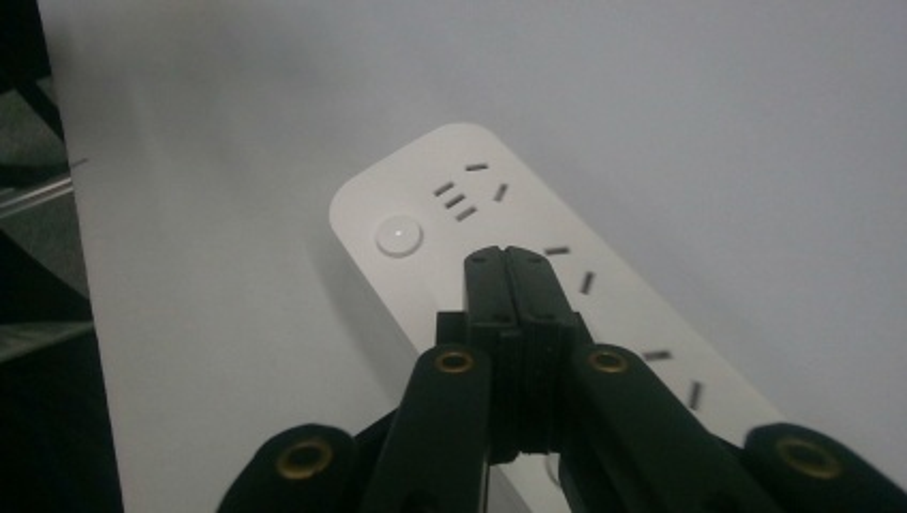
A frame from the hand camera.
- True or false: from the camera, it is false that the round switch button located at (398, 236) is left of the strip?
- false
- If some code reports x(the strip) < x(the round switch button located at (398, 236)) for this photo, which way across the image, left or right, does its x-axis run?
- left
